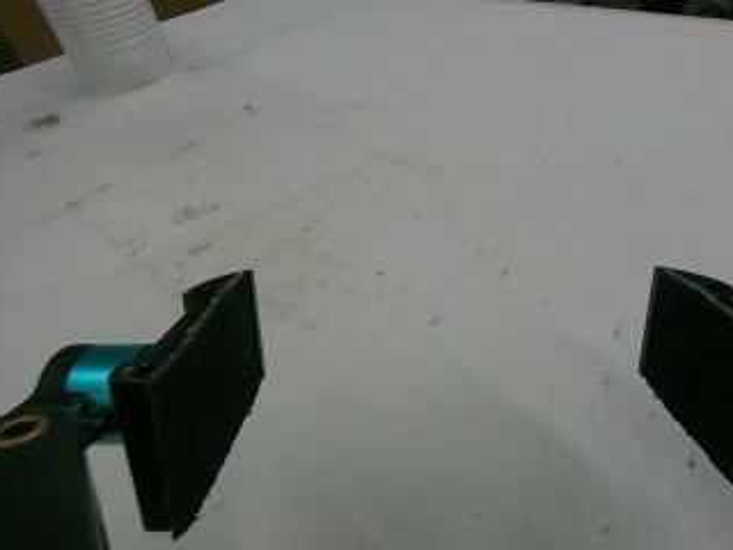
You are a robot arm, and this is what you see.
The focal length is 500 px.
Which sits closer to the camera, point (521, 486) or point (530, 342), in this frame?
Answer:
point (521, 486)
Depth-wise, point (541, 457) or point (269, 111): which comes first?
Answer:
point (541, 457)
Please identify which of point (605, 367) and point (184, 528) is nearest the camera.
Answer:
point (184, 528)
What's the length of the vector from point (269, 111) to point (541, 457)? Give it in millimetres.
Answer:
roughly 264 mm
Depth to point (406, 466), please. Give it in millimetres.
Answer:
roughly 128 mm
